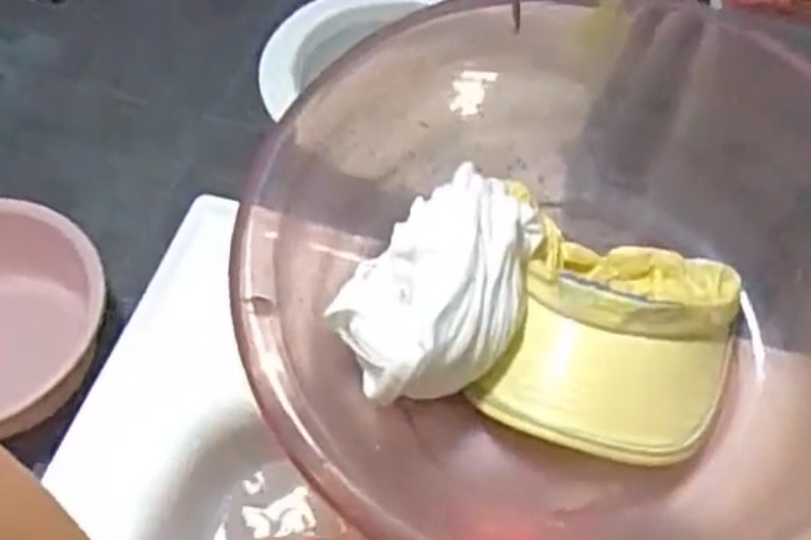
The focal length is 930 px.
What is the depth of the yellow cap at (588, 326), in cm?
52.7
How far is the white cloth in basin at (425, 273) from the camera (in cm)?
51.0
